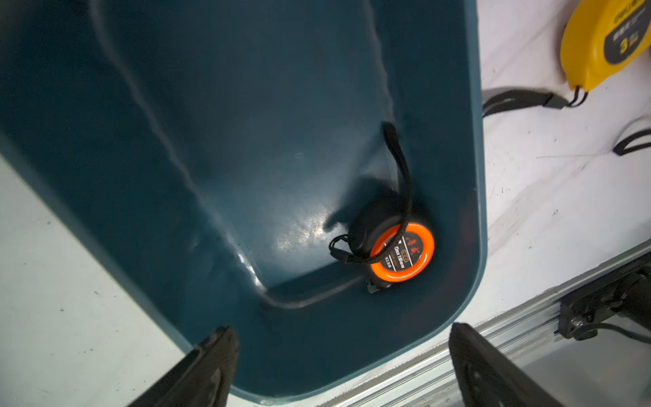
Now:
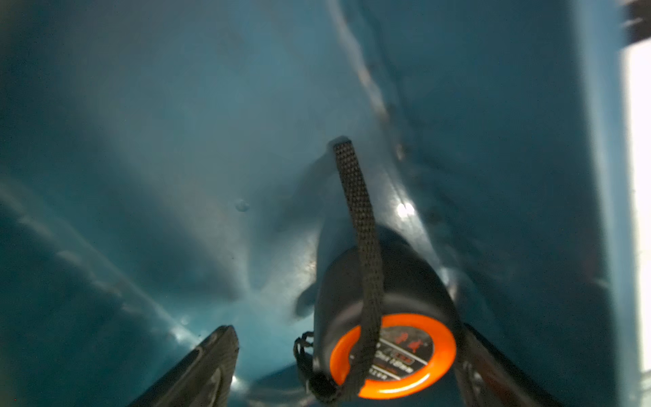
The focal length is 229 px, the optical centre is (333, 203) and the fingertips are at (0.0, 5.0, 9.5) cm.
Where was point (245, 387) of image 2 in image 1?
[264, 288]
